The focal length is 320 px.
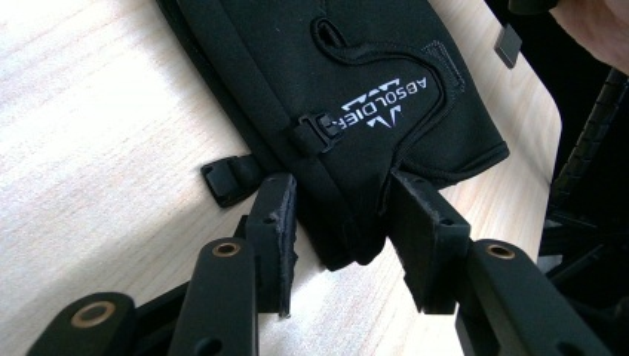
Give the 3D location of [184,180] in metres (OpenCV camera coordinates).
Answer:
(-0.039, 0.001, 0.097)

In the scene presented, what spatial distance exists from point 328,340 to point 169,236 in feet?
0.201

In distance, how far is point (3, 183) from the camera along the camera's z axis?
0.248ft

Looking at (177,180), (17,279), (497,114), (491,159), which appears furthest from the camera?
(497,114)

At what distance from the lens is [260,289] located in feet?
0.235

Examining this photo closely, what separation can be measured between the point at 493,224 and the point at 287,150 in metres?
0.137

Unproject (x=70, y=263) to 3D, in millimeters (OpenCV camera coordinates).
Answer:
(-60, 21, 78)

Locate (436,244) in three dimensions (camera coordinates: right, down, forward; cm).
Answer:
(2.7, 1.4, 7.0)

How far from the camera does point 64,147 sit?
8.4 centimetres

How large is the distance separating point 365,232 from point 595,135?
0.699ft

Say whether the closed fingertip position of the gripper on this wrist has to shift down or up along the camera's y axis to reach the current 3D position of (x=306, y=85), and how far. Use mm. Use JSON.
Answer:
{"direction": "up", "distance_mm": 37}

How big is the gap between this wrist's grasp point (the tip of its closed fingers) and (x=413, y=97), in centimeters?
4.7

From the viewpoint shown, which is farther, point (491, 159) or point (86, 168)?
point (491, 159)

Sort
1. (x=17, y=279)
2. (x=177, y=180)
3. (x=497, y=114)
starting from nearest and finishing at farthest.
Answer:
(x=17, y=279) < (x=177, y=180) < (x=497, y=114)

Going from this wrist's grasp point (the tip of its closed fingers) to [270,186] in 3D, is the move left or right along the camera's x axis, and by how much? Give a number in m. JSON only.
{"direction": "left", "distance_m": 0.021}

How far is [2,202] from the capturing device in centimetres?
7.5

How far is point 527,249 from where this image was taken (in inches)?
7.32

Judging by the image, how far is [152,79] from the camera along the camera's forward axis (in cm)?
10.0

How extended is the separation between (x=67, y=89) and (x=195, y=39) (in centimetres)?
4.1

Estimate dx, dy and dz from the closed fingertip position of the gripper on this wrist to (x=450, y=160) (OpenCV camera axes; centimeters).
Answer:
(4.4, -1.4, 1.4)

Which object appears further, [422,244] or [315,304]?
[315,304]

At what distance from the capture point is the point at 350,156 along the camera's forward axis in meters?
0.100

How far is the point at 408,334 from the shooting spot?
0.409 feet

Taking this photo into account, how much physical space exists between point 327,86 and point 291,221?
0.152 ft

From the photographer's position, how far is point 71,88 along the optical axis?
88 mm

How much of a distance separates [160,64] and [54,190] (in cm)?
4.9

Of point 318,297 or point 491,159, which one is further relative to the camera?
point 491,159
